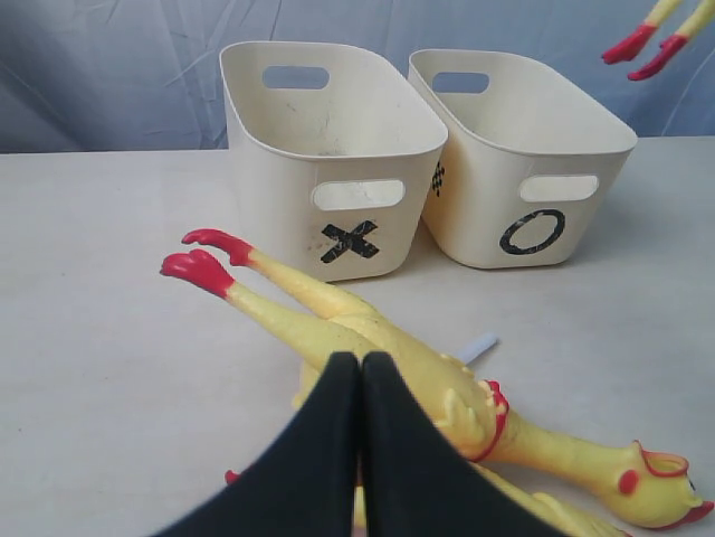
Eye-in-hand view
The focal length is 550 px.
Give me the fingertip distance to the chicken at 644,487.
~30.7 cm

